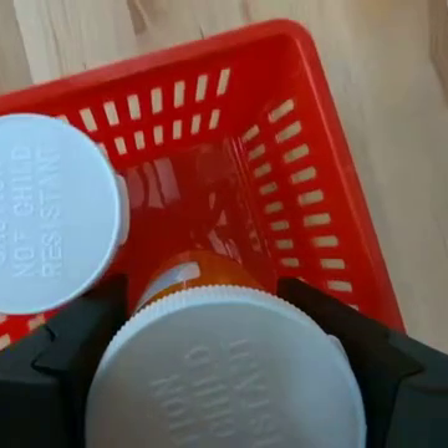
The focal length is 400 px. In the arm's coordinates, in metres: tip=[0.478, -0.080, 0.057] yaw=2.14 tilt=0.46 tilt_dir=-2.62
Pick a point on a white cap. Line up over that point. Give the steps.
White cap: pixel (219, 373)
Going straight down, the gripper lands at: (209, 298)
Gap right in the picture ≈ -0.004 m
Gap up in the picture ≈ -0.008 m
Picture right, in the arm's axes = (cos(yaw), sin(yaw)) = (cos(2.14), sin(2.14)) = (-0.539, 0.842)
Picture up, in the arm's axes = (-sin(yaw), cos(yaw)) = (-0.842, -0.539)
Move = gap right × picture right + gap up × picture up = -0.004 × (-0.539, 0.842) + (-0.008) × (-0.842, -0.539) = (0.009, 0.001) m
Goal = tip + move = (0.478, -0.080) + (0.009, 0.001) = (0.487, -0.079) m
Distance to move = √(0.009² + 0.001²) = 0.009 m
Lined up already (within 0.02 m)? 0.009 < 0.02, so yes
